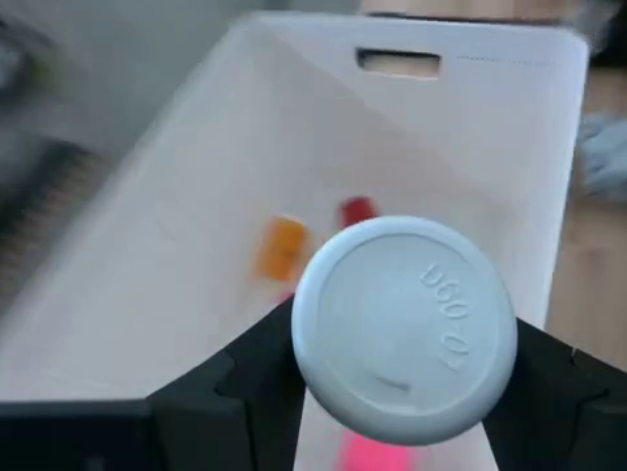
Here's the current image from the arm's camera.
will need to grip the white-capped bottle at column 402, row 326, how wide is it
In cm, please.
4.0
